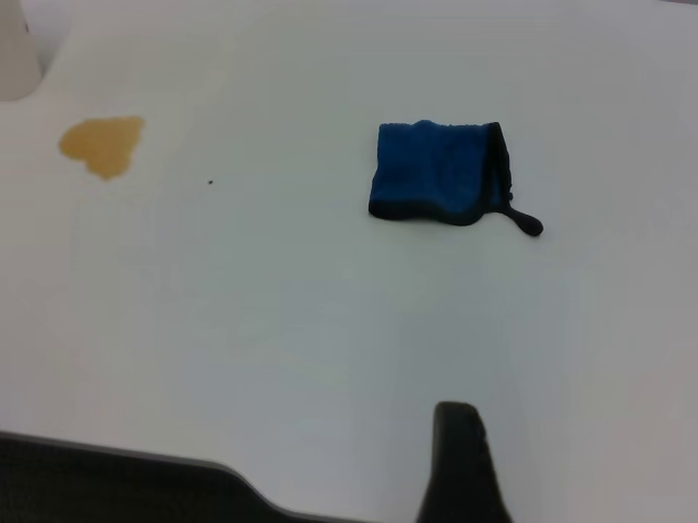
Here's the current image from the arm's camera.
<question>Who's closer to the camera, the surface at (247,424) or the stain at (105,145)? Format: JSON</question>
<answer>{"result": "surface at (247,424)"}</answer>
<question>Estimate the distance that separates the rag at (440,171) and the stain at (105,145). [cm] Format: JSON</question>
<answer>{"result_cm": 30.8}</answer>
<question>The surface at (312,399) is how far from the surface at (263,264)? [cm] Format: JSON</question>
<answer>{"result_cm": 12.5}</answer>
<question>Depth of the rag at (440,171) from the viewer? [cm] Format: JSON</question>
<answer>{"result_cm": 58.7}</answer>
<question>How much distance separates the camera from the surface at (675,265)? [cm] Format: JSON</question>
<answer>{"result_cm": 55.4}</answer>
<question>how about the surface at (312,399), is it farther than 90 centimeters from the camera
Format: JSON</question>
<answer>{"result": false}</answer>
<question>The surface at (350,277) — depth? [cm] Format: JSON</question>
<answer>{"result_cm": 54.5}</answer>
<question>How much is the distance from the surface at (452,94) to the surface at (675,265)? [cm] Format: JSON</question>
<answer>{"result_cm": 26.0}</answer>
